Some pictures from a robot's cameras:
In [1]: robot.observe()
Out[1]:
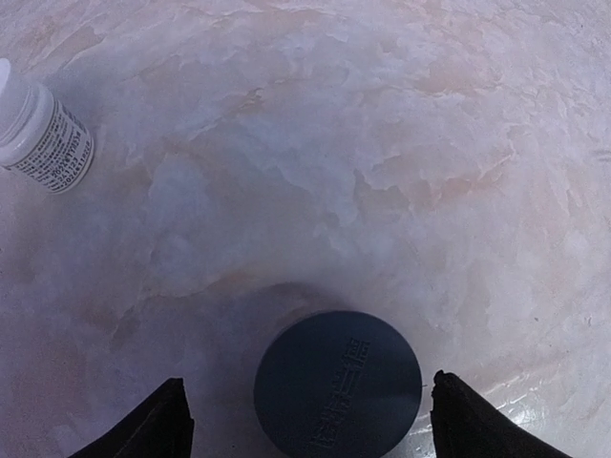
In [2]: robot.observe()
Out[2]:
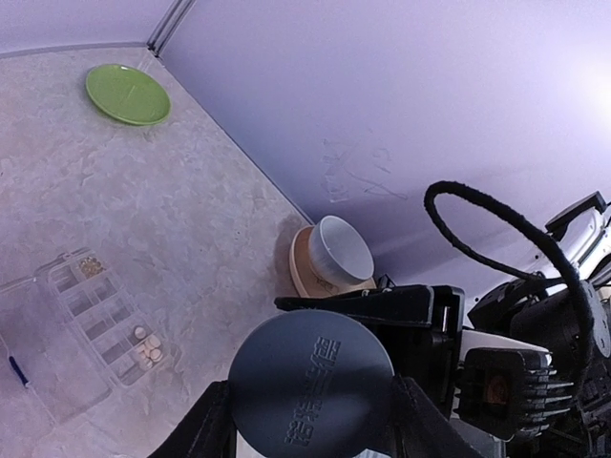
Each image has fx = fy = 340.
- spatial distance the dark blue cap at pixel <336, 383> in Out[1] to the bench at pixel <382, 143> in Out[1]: 9 centimetres
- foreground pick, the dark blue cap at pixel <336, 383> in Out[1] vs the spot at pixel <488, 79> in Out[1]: The dark blue cap at pixel <336, 383> in Out[1]
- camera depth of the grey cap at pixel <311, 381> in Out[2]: 9 centimetres
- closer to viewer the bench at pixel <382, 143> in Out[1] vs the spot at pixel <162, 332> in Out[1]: The spot at pixel <162, 332> in Out[1]
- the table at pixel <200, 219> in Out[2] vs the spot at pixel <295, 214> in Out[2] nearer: The table at pixel <200, 219> in Out[2]
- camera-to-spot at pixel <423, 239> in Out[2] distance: 66 centimetres
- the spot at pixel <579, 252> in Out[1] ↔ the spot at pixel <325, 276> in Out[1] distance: 12 centimetres
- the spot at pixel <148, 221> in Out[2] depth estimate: 37 centimetres
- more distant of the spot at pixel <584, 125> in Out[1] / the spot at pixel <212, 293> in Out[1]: The spot at pixel <584, 125> in Out[1]
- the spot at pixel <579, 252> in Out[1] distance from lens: 12 centimetres
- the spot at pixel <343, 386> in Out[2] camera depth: 9 centimetres
